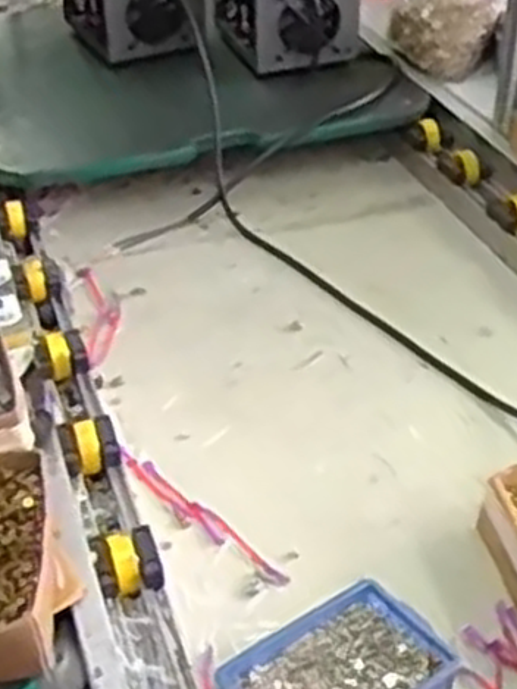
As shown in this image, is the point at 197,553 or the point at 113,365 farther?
the point at 113,365

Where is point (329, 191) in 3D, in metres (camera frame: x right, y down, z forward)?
(0.094, -0.201, 1.416)

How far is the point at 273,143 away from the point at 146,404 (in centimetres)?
46.5

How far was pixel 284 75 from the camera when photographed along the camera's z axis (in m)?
1.521

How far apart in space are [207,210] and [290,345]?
29.4 centimetres

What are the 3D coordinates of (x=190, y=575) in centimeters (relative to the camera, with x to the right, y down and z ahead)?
(-5.5, 18.7, 86.0)

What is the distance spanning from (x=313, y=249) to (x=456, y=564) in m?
0.540

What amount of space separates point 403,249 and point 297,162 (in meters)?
0.267

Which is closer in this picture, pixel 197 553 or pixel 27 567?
pixel 27 567

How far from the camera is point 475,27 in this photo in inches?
59.09

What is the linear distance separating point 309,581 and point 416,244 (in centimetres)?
54.4

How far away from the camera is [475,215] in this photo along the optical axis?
129.0 centimetres

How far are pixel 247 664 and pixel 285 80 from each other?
39.00 inches

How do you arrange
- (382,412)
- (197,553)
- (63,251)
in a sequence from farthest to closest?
(63,251) > (382,412) > (197,553)

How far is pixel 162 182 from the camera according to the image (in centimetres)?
144.9

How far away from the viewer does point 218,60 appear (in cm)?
160.7

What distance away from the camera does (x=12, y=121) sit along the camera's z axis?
4.829 feet

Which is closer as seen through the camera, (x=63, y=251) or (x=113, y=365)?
(x=113, y=365)

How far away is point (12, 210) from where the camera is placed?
1261mm

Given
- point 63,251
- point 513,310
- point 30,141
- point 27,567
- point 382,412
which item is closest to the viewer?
point 27,567

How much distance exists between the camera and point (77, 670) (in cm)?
70.5

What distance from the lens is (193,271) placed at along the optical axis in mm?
1261

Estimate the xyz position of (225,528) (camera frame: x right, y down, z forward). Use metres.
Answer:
(-0.028, 0.156, 0.906)
